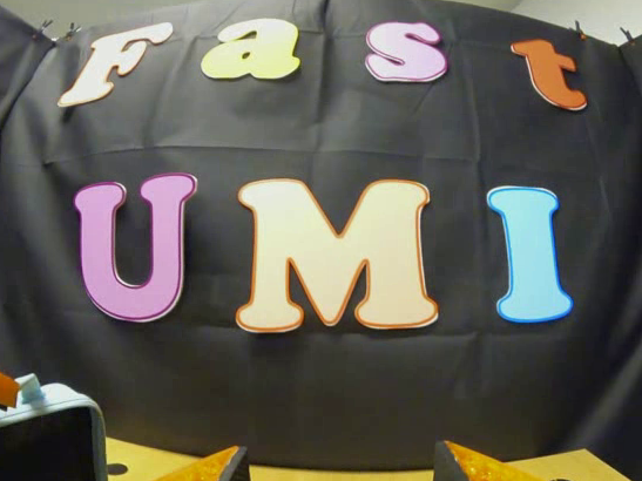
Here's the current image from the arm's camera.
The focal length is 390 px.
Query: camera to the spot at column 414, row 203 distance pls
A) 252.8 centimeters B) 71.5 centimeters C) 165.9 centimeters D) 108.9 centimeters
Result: B)
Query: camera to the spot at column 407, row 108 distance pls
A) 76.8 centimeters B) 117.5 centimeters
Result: A)
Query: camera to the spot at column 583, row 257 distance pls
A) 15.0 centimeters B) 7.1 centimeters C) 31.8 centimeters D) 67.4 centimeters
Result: D)
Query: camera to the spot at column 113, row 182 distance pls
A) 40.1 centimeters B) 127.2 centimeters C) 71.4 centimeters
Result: C)
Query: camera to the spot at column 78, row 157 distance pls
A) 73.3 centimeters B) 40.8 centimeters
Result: A)
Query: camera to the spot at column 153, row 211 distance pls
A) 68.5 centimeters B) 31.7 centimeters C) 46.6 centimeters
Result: A)
